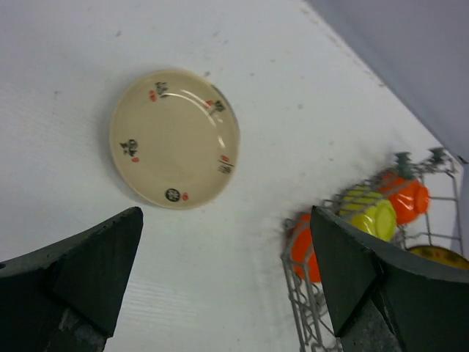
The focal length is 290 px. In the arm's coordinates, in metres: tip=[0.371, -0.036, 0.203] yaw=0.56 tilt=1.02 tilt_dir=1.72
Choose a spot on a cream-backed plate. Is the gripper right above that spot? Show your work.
Cream-backed plate: pixel (174, 137)
Going straight down, the gripper lands at: (132, 208)
Error right in the picture ≈ 0.043 m
Error up in the picture ≈ 0.080 m
Picture right, in the arm's axes = (cos(yaw), sin(yaw)) = (cos(0.56), sin(0.56)) = (0.847, 0.531)
Picture up, in the arm's axes = (-sin(yaw), cos(yaw)) = (-0.531, 0.847)
Move = error right · picture right + error up · picture up = 0.043 · (0.847, 0.531) + 0.080 · (-0.531, 0.847) = (-0.006, 0.091) m
Target = tip + move = (0.371, -0.036) + (-0.006, 0.091) = (0.365, 0.055) m
Distance to move = √((-0.006)² + 0.091²) = 0.091 m
Lined up (within 0.02 m)? 0.091 ≥ 0.02, so no
